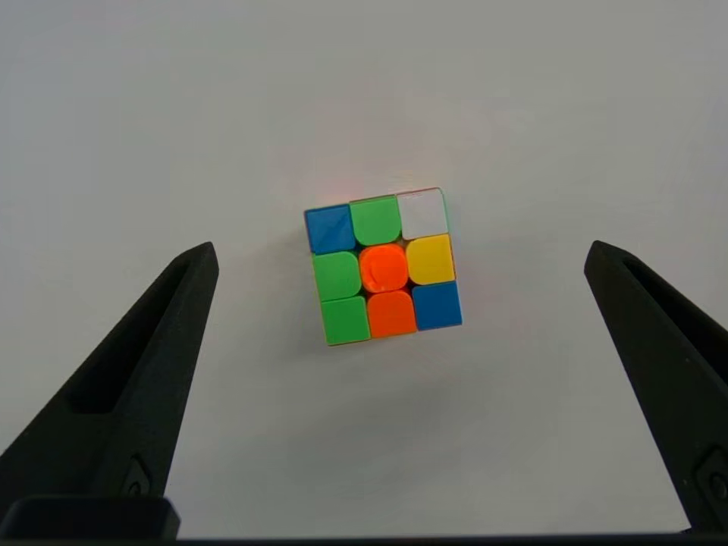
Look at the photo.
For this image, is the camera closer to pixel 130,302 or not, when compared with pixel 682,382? no
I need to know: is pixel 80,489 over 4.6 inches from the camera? no
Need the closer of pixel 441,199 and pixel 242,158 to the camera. pixel 441,199
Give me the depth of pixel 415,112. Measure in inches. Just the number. 9.7
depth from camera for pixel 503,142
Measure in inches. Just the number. 9.7
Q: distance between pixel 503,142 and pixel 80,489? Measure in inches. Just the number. 9.2
